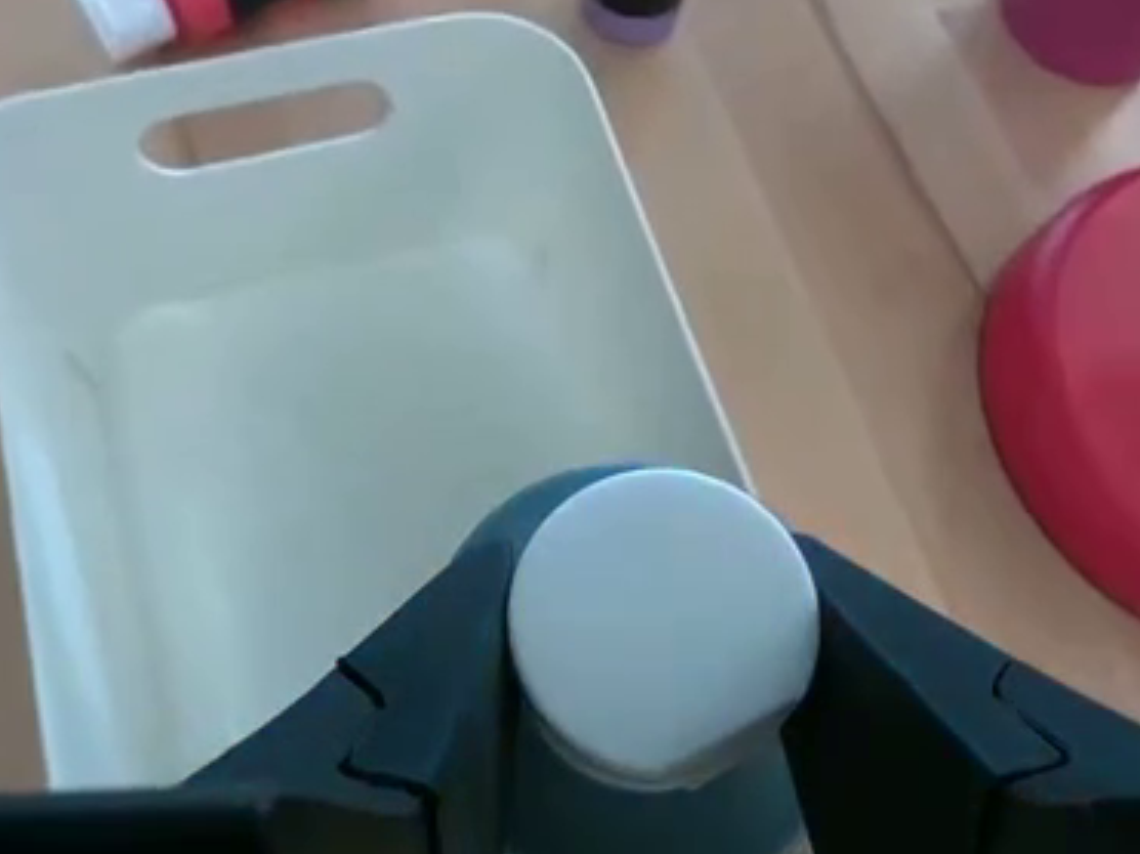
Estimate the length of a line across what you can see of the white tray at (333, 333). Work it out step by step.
Real size ≈ 13.7 cm
Opposite edges: (5, 460), (676, 306)
Size in pixels = √((676 - 5)² + (460 - 306)²) = 688 px
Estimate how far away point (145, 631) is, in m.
0.24
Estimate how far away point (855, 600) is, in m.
0.09
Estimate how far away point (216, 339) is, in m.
0.27
